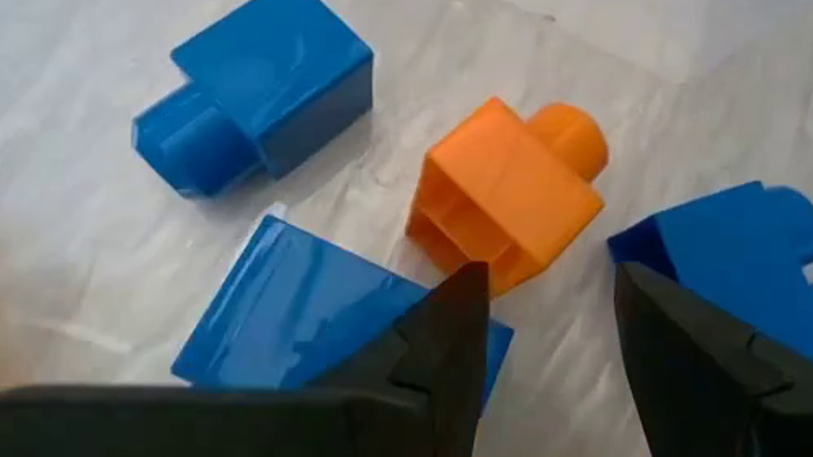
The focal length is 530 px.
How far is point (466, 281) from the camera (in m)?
0.094
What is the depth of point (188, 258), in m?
0.146
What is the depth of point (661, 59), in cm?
20.1
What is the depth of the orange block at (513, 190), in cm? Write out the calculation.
Physical span: about 3.1 cm
Edge pixels: (454, 131), (567, 244)
Span in the image = sqrt((567 - 454)^2 + (244 - 131)^2) = 160 px
Distance = focal length * physical span / span in the image = 530 * 3.1 / 160 = 10.3 cm
